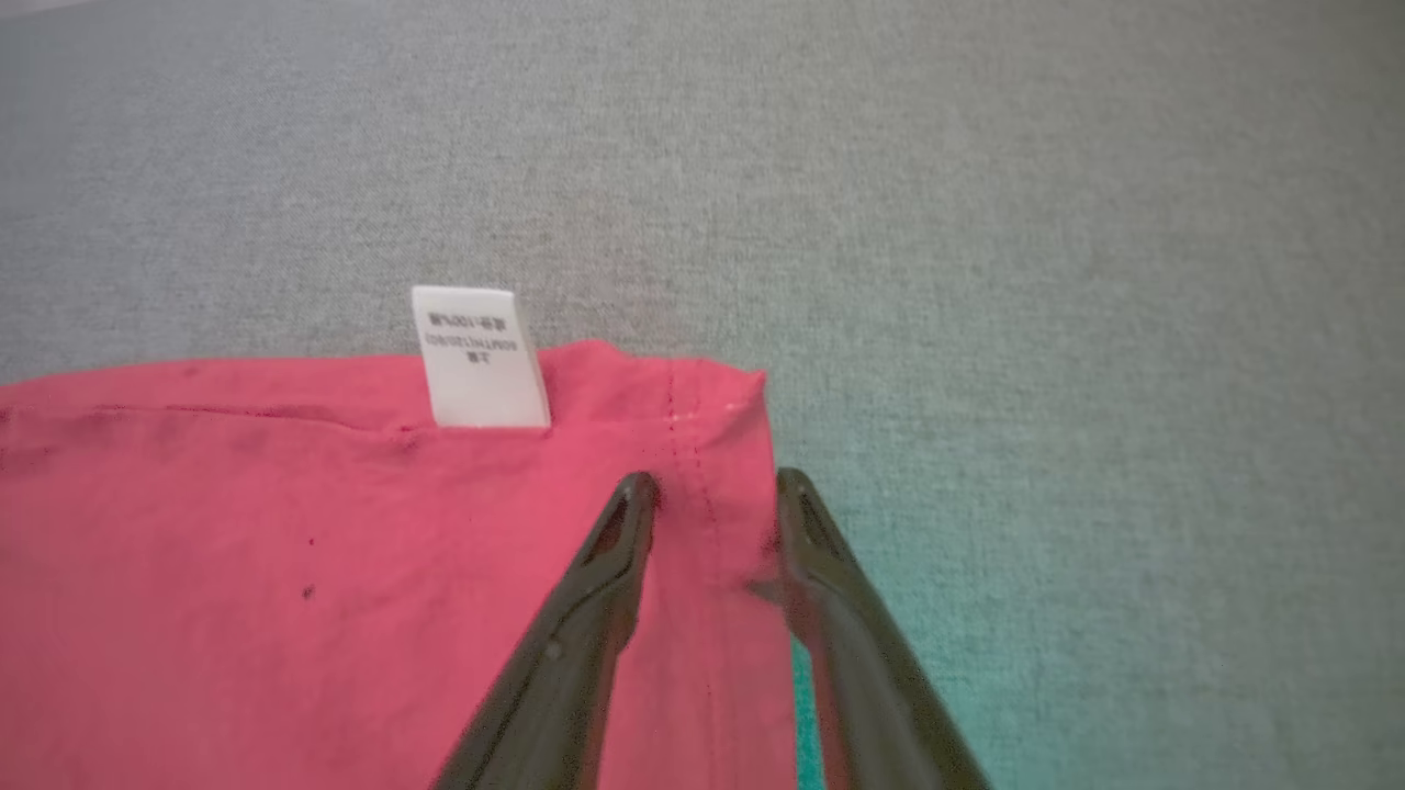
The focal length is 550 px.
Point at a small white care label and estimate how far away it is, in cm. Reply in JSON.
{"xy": [475, 347], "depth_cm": 11.0}
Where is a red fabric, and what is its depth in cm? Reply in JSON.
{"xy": [285, 552], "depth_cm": 11.5}
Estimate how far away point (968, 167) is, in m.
0.161
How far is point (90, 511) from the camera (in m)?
0.118
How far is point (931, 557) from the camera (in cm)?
12.7
